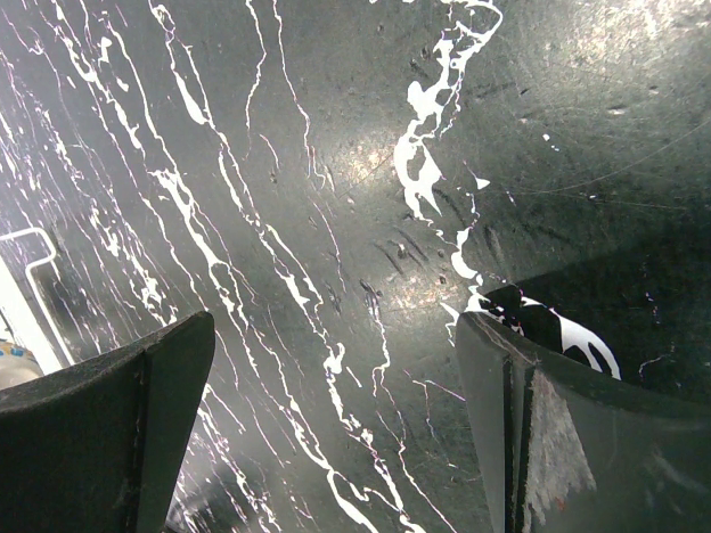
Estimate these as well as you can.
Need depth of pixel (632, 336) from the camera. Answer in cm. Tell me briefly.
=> Roughly 11.8 cm.
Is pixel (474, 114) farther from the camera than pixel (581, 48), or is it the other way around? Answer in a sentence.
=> Pixel (474, 114) is the more distant one.
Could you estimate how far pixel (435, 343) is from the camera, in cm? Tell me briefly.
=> 16.5 cm, roughly.
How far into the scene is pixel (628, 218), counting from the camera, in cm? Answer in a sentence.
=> Its depth is about 10.9 cm.
